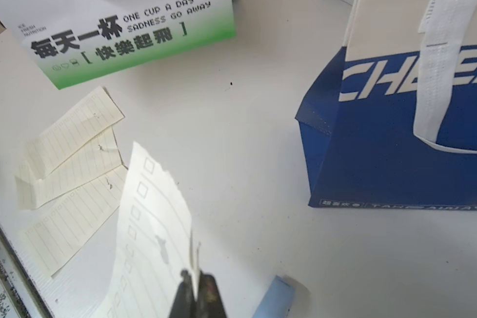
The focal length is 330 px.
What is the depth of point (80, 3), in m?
0.290
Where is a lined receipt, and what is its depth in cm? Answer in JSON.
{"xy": [93, 114], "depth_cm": 48.4}
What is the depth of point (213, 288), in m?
0.090
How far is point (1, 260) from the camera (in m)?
0.391
